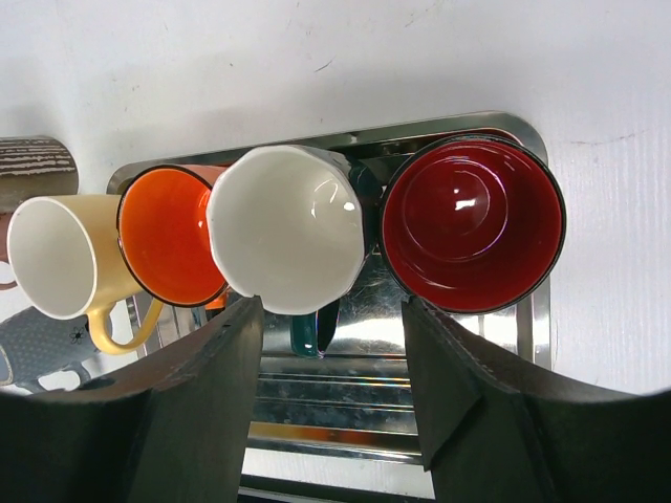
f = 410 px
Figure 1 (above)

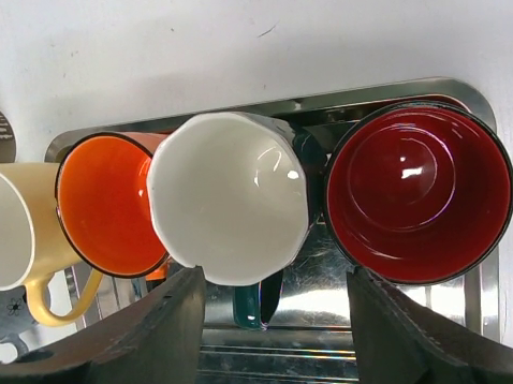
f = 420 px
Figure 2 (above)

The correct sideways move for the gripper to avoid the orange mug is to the right.
